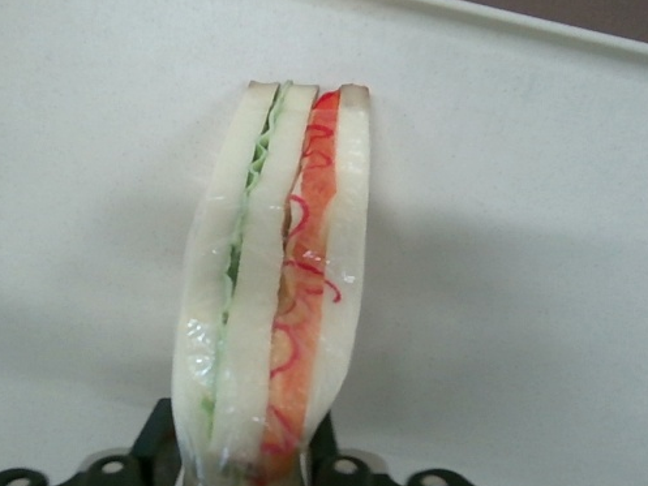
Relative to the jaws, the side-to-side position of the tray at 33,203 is 9 cm left.
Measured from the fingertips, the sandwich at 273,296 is 5 cm away.
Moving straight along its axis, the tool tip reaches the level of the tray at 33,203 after 6 cm.
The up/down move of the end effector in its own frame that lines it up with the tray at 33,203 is 7 cm up.
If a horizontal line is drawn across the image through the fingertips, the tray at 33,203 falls above it.
